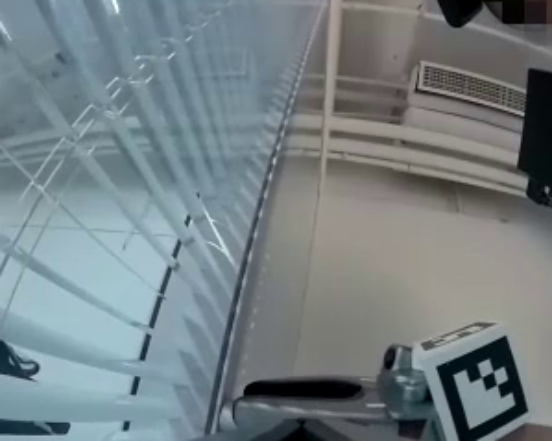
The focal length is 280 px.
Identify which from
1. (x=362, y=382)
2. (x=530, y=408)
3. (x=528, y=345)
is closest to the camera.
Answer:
(x=530, y=408)

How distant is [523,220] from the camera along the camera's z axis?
1.884m

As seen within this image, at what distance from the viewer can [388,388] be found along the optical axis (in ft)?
0.540

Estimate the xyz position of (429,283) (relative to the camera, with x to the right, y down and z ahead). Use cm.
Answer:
(100.0, 38.3, 162.9)

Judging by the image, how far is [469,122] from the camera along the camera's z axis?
1546mm

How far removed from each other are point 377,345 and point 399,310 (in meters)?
0.268

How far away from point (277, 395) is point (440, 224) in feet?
6.821

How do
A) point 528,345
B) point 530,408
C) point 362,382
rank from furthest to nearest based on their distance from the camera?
point 528,345 → point 362,382 → point 530,408

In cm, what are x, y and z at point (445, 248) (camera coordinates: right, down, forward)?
(119.8, 16.2, 177.0)

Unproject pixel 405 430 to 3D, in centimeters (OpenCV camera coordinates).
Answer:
(8.0, 12.8, 13.0)

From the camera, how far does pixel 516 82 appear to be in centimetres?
150.7

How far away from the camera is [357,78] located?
1.687 meters

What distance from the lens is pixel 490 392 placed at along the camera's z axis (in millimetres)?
118

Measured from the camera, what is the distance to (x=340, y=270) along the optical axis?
1721 mm

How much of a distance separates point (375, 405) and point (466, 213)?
2283 mm

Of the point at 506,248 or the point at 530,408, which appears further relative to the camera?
the point at 506,248

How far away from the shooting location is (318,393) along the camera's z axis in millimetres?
197

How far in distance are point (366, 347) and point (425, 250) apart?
2.684 feet

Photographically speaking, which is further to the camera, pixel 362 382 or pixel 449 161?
pixel 449 161

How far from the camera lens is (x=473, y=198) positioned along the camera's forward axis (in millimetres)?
2009

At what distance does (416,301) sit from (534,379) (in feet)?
3.294

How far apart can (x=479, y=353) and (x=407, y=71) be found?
203.0 centimetres

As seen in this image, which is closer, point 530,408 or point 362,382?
point 530,408
